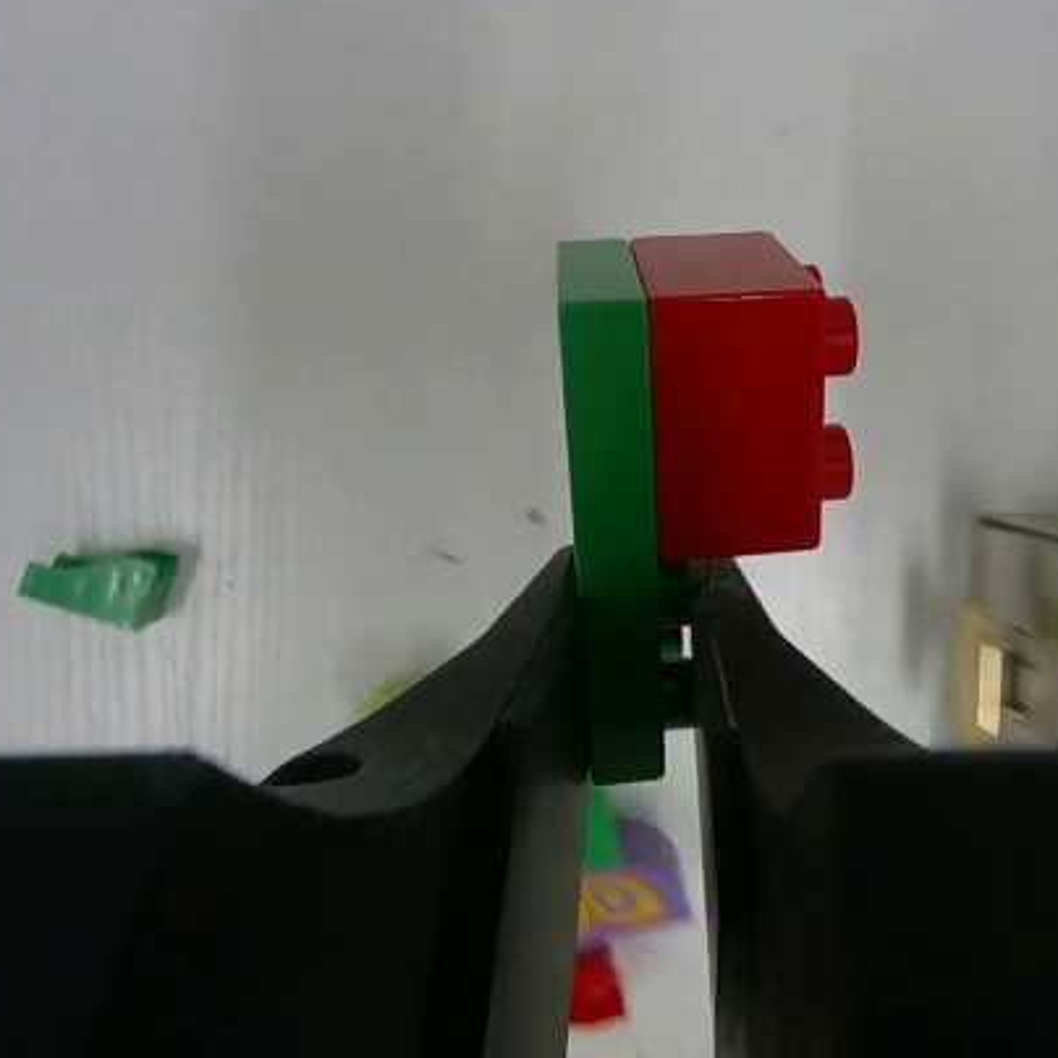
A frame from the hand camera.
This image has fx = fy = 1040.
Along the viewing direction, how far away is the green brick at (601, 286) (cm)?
About 11.4 cm
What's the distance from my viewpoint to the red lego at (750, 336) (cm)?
About 11.0 cm
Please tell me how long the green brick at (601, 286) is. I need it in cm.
About 6.7 cm
